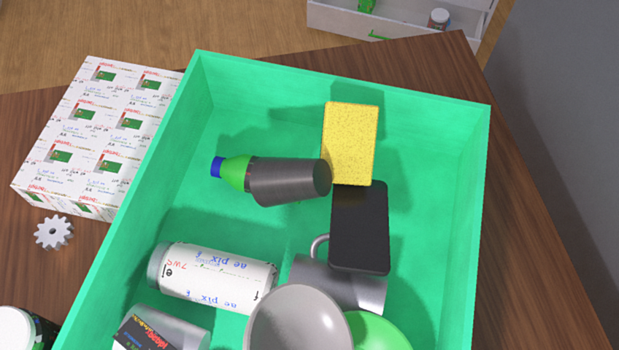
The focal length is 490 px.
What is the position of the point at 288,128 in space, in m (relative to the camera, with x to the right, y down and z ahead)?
(-0.032, -0.071, 0.749)

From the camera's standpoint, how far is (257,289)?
1.844 feet

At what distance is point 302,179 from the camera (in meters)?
0.562

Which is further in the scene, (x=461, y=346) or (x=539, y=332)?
(x=539, y=332)

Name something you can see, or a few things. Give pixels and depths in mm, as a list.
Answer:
- jar (210,275): 569 mm
- cup (289,180): 570 mm
- phone (360,229): 583 mm
- box (96,138): 670 mm

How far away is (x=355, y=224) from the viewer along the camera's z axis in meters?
0.587

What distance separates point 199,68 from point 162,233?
233mm

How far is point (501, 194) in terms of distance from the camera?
0.699 meters

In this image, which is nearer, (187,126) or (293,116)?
(187,126)

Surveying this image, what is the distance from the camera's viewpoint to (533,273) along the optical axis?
2.109ft

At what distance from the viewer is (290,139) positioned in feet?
2.427

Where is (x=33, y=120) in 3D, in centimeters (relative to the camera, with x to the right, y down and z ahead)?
(-42.9, -8.4, 75.9)

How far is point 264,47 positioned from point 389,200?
151.7cm

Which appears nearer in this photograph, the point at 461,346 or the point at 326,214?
the point at 461,346

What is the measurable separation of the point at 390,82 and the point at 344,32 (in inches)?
52.59

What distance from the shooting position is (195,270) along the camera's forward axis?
1.875 ft

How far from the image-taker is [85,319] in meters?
0.516

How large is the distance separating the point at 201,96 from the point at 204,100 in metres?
0.019
